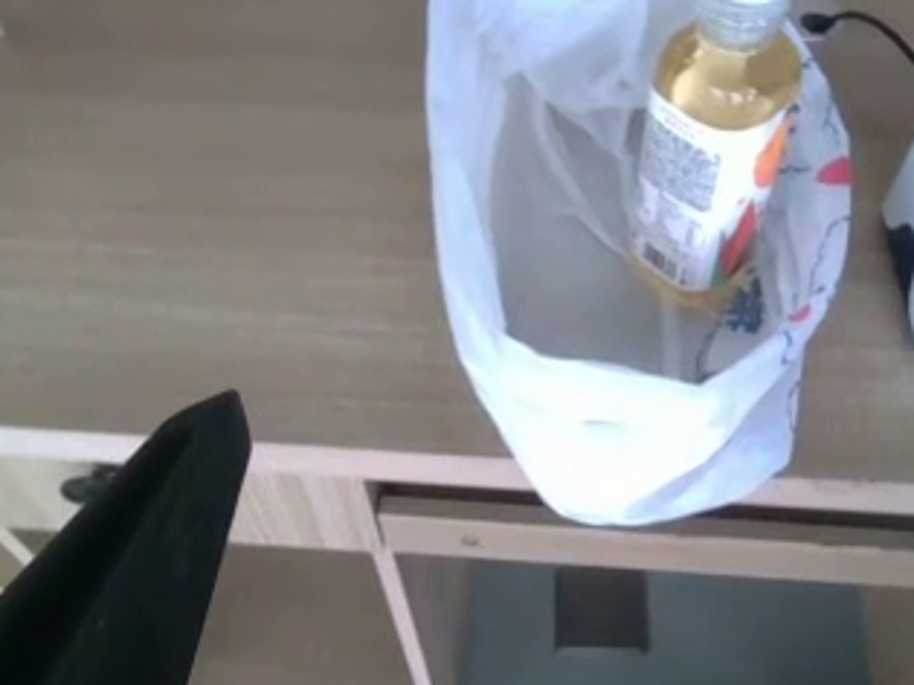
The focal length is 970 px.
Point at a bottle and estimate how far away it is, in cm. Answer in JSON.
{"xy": [726, 82], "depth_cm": 43.3}
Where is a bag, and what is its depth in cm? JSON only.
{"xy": [642, 445], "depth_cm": 41.8}
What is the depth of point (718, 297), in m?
0.541
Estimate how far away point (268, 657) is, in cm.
105.7
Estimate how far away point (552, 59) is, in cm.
59.2
